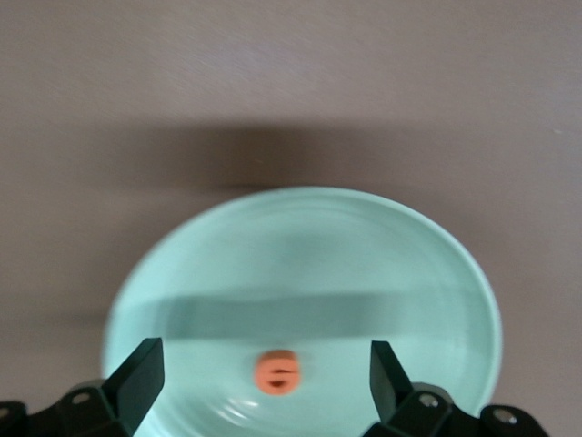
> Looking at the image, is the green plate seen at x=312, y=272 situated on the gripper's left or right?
Looks like right.
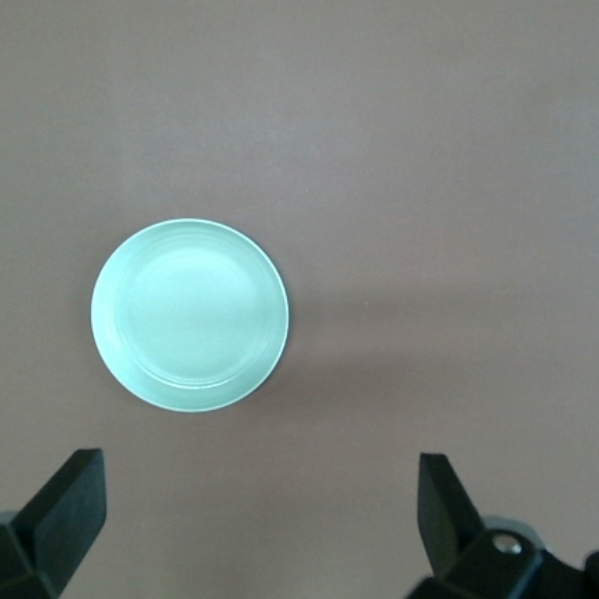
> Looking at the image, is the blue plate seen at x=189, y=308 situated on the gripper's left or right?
Looks like left.
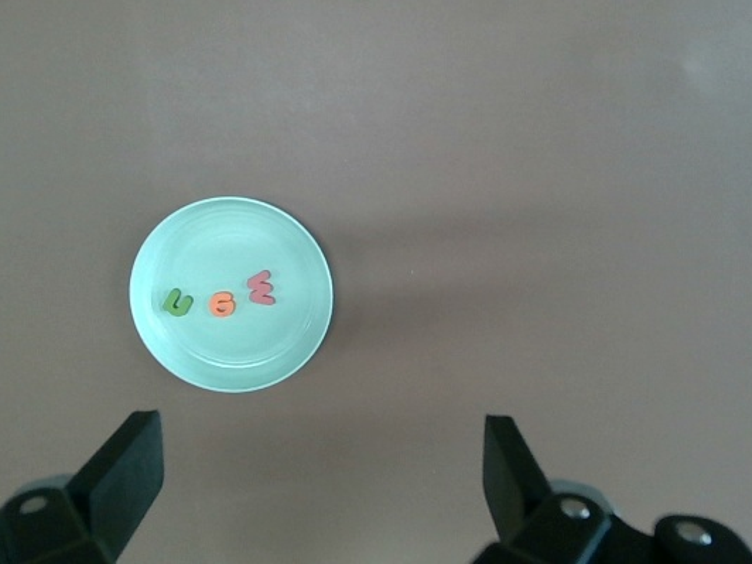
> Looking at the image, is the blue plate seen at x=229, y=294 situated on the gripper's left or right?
Looks like left.
